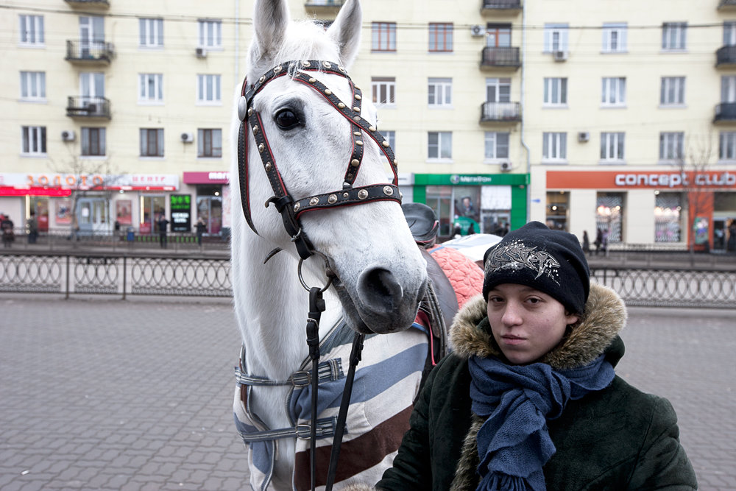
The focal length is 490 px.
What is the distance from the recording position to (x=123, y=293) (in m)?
11.9

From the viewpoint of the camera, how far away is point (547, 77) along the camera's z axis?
28625 mm

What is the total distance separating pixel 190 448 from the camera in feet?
14.8

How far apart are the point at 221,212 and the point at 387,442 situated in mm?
29025

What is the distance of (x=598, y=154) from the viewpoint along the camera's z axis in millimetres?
28469

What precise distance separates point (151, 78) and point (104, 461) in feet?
95.3

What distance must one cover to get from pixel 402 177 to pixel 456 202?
3651 mm

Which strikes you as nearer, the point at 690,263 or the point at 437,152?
the point at 690,263

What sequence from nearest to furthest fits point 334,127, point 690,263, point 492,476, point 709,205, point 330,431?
point 492,476 < point 334,127 < point 330,431 < point 690,263 < point 709,205

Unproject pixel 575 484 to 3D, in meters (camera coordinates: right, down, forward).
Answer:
(0.52, 0.60, 1.25)

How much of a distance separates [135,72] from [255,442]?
31.5 metres

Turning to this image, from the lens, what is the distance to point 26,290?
40.0 ft

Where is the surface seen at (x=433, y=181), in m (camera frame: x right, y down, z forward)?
(3.86, -3.75, 28.86)

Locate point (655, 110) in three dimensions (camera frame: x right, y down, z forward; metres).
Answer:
(16.45, -7.71, 28.17)

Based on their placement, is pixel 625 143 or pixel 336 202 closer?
pixel 336 202

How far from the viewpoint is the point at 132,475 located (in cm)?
400

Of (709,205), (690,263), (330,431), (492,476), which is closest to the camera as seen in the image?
(492,476)

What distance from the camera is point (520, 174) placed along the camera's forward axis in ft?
94.0

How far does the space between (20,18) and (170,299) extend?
26318 mm

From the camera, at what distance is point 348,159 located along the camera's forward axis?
1.52 metres

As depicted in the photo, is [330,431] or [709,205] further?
[709,205]

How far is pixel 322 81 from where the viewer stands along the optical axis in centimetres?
164

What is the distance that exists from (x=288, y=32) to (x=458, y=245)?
2.63 m
